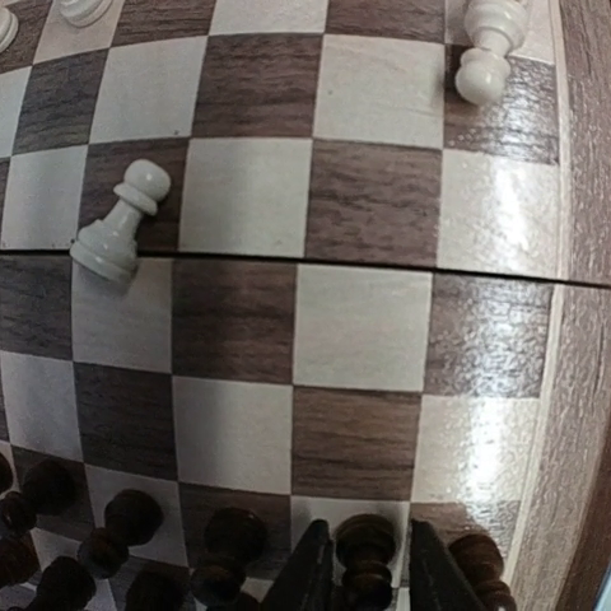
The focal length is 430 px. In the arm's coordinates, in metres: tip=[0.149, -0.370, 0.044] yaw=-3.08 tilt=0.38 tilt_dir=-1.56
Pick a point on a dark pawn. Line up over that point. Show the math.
Dark pawn: pixel (134, 516)
Where the gripper would land: (373, 540)
Error right in the picture ≈ -0.062 m
Error up in the picture ≈ 0.001 m
Picture right, in the arm's axes = (cos(yaw), sin(yaw)) = (cos(-3.08), sin(-3.08)) = (-0.998, -0.062)
Picture up, in the arm's axes = (-sin(yaw), cos(yaw)) = (0.062, -0.998)
Move = error right × picture right + error up × picture up = -0.062 × (-0.998, -0.062) + 0.001 × (0.062, -0.998) = (0.062, 0.003) m
Goal = tip + move = (0.149, -0.370) + (0.062, 0.003) = (0.211, -0.367) m
Distance to move = √(0.062² + 0.003²) = 0.062 m
Lined up before moving (within 0.02 m)? 0.062 ≥ 0.02, so no
